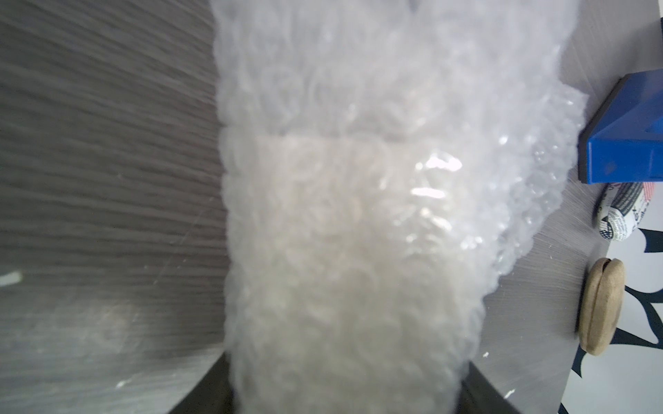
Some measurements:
* **the spot at pixel (452, 382) camera distance:** 6.5 centimetres
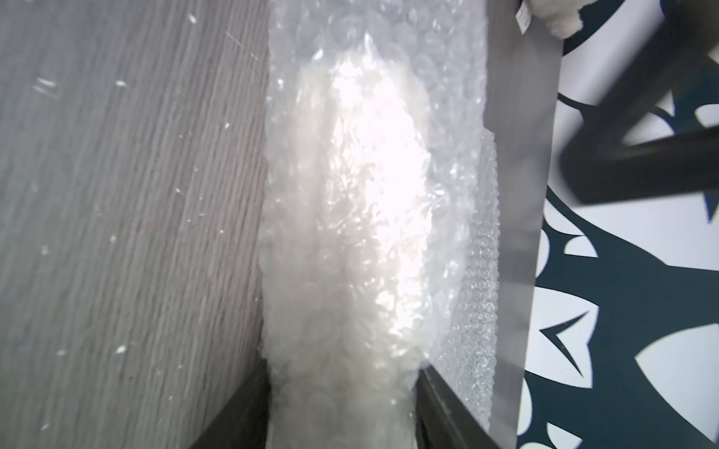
* **the spot at pixel (146, 373) camera distance:** 9.0 centimetres
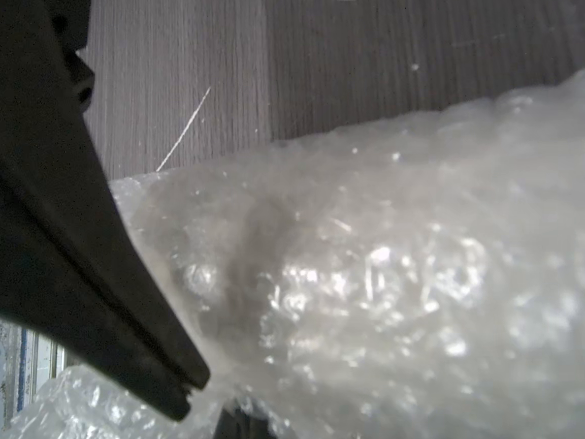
* **the spot at pixel (266, 34) camera distance:** 16.1 centimetres
